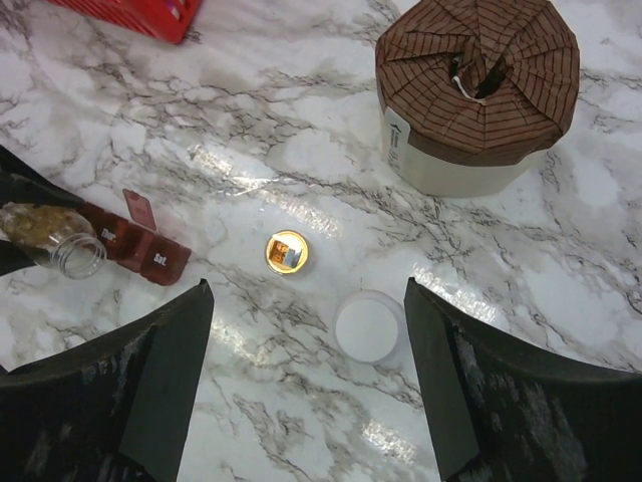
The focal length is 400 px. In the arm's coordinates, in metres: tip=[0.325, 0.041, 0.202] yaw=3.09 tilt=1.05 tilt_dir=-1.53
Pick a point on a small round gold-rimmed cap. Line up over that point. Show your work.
Small round gold-rimmed cap: pixel (286, 250)
Where the gripper would land: (341, 301)
Error right in the picture ≈ -0.054 m
Error up in the picture ≈ 0.044 m
Picture right, in the arm's axes = (cos(yaw), sin(yaw)) = (cos(3.09), sin(3.09)) = (-0.999, 0.052)
Picture up, in the arm's axes = (-sin(yaw), cos(yaw)) = (-0.052, -0.999)
Move = error right × picture right + error up × picture up = -0.054 × (-0.999, 0.052) + 0.044 × (-0.052, -0.999) = (0.052, -0.047) m
Goal = tip + move = (0.325, 0.041) + (0.052, -0.047) = (0.377, -0.006) m
Length of the move = √(0.052² + (-0.047)²) = 0.070 m
Lined up before the move (within 0.02 m)? 0.070 ≥ 0.02, so no
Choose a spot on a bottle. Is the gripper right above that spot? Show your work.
Bottle: pixel (52, 235)
Where the gripper would land: (341, 301)
Error right in the picture ≈ -0.229 m
Error up in the picture ≈ 0.053 m
Picture right, in the arm's axes = (cos(yaw), sin(yaw)) = (cos(3.09), sin(3.09)) = (-0.999, 0.052)
Picture up, in the arm's axes = (-sin(yaw), cos(yaw)) = (-0.052, -0.999)
Move = error right × picture right + error up × picture up = -0.229 × (-0.999, 0.052) + 0.053 × (-0.052, -0.999) = (0.226, -0.065) m
Goal = tip + move = (0.325, 0.041) + (0.226, -0.065) = (0.551, -0.024) m
Length of the move = √(0.226² + (-0.065)²) = 0.235 m
Lined up (within 0.02 m)? 0.235 ≥ 0.02, so no
